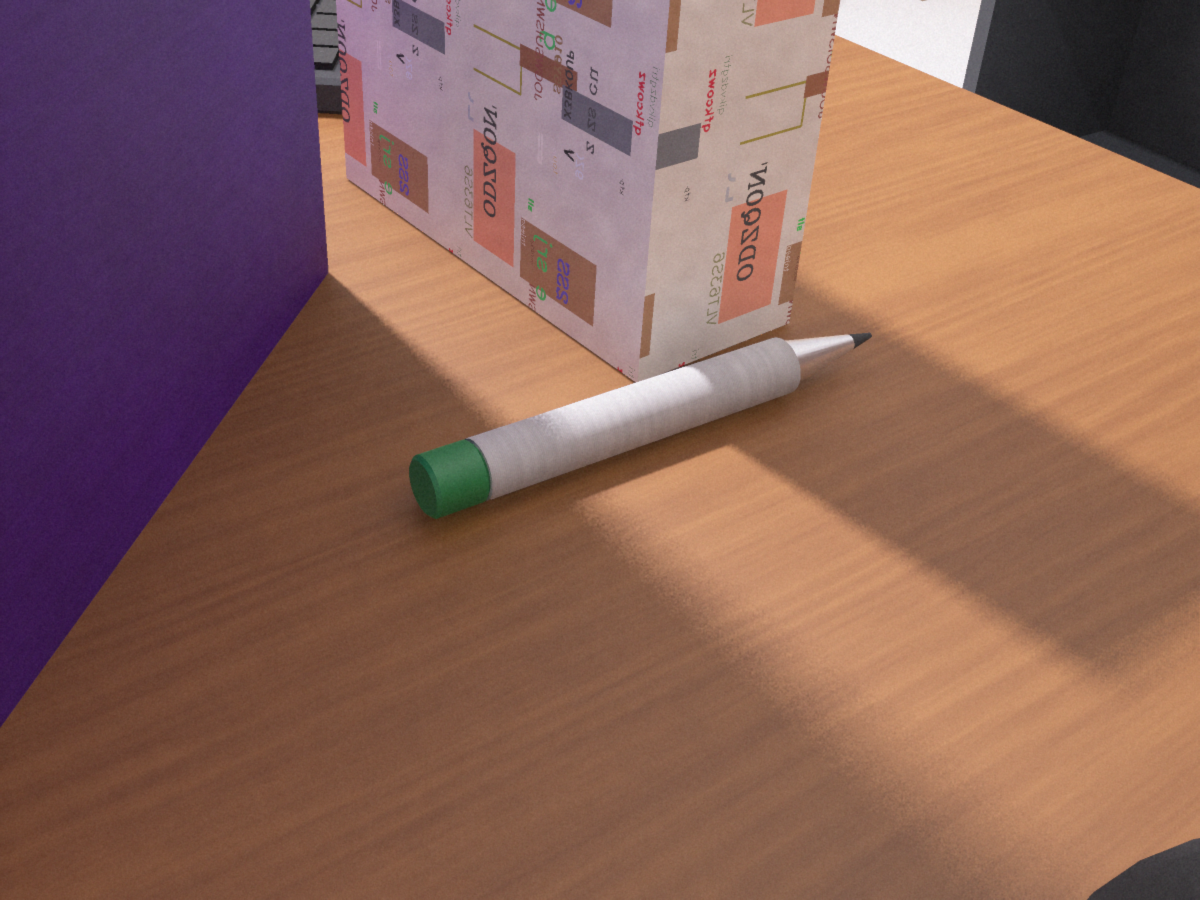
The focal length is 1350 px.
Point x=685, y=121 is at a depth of 0.329 m.
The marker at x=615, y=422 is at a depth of 0.329 m.
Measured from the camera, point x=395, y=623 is 0.286 m away.
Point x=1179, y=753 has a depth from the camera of 0.269 m.
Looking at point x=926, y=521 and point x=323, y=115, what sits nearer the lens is point x=926, y=521.
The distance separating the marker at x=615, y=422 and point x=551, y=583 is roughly 0.049 m.
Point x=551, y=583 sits 0.300 m from the camera.
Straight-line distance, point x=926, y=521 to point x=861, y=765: 0.082 m.
